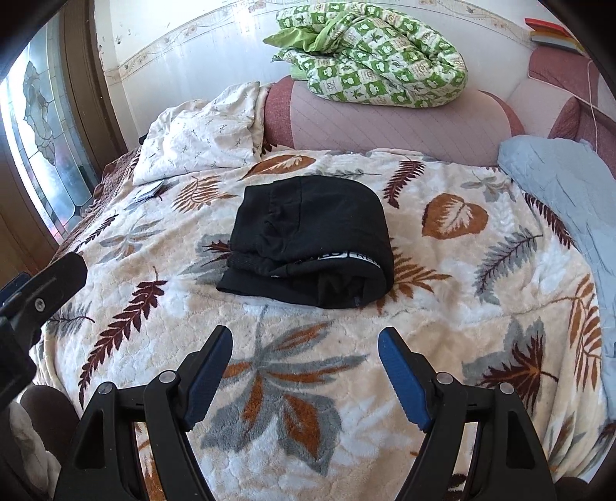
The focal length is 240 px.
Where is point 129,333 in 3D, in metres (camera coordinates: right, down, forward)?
(-0.210, 0.082, 0.218)

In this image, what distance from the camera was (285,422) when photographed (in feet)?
0.510

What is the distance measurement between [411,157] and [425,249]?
0.332 metres

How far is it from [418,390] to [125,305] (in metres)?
0.331

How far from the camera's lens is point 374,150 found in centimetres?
51.8

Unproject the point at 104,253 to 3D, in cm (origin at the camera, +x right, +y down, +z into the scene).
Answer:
(-39.3, -2.5, 34.0)

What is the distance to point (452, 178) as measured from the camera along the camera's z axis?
39.6 centimetres

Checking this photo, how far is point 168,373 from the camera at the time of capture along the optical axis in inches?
2.76

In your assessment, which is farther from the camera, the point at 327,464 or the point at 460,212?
the point at 460,212

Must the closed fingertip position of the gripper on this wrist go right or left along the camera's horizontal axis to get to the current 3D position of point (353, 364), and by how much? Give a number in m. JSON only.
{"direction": "right", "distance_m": 0.040}

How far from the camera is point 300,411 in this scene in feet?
0.528

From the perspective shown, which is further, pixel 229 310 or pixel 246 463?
pixel 229 310

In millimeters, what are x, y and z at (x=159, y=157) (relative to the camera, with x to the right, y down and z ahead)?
(-397, -295, 508)

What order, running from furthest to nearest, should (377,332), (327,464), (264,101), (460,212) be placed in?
(264,101)
(460,212)
(377,332)
(327,464)

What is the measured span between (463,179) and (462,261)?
0.269 metres

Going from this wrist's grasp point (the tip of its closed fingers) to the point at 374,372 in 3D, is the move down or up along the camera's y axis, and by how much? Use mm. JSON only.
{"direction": "down", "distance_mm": 50}

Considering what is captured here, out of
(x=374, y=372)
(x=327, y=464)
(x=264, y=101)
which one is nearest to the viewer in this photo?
(x=327, y=464)

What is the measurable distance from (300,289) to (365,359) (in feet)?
0.284

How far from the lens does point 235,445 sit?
0.466 ft

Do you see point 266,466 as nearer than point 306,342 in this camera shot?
Yes

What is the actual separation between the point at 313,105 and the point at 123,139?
1.021 metres

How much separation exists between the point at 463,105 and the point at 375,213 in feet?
1.652

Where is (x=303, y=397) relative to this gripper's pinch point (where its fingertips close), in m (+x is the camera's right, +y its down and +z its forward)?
(-0.002, 0.069, 0.041)

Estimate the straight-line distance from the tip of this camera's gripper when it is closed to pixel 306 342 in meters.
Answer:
0.083

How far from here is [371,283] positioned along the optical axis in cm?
20.2

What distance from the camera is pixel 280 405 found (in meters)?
0.166

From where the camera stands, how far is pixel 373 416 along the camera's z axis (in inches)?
5.85
